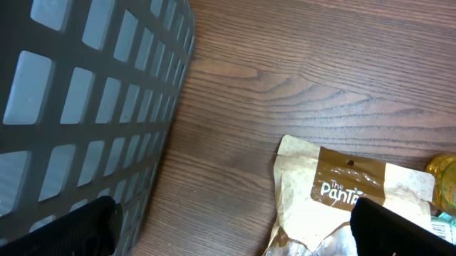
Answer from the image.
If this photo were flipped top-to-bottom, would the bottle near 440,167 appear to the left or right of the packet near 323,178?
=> right
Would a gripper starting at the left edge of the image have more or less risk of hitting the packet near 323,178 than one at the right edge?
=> less
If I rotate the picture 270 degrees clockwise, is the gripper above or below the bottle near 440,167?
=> below
